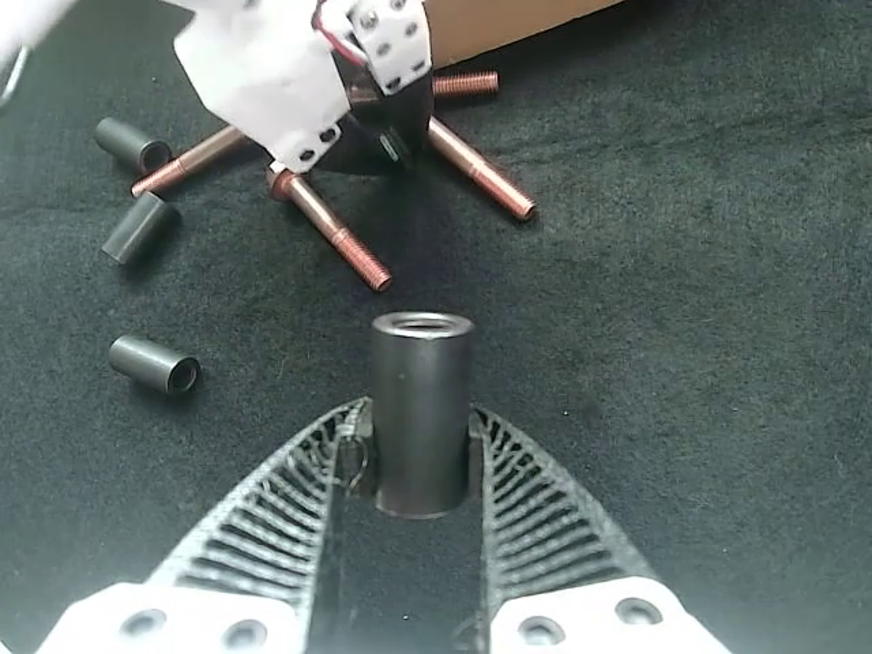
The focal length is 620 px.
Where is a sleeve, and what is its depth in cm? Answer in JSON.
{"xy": [418, 368], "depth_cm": 11.3}
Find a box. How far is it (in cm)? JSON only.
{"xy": [506, 21], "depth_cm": 25.9}
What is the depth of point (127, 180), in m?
0.314
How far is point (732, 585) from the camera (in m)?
0.197
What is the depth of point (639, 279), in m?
0.234
